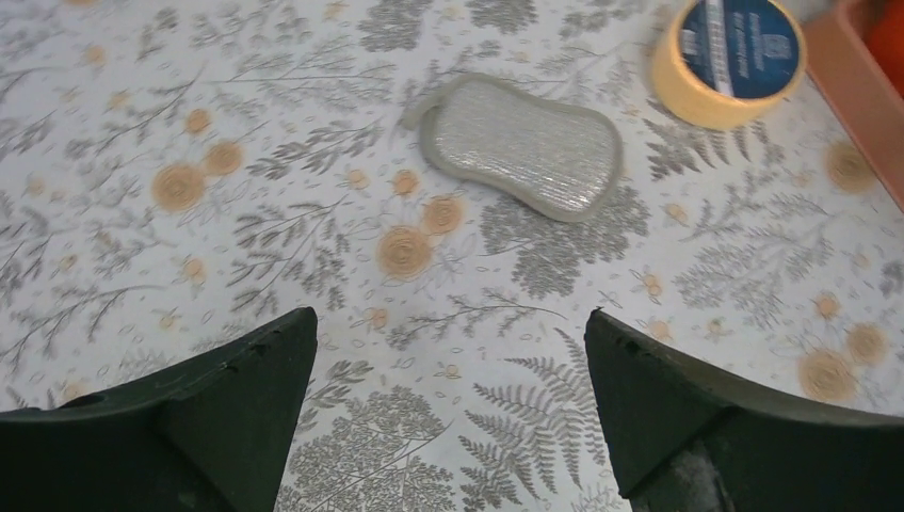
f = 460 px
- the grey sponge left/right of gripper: right
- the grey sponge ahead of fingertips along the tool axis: 208mm
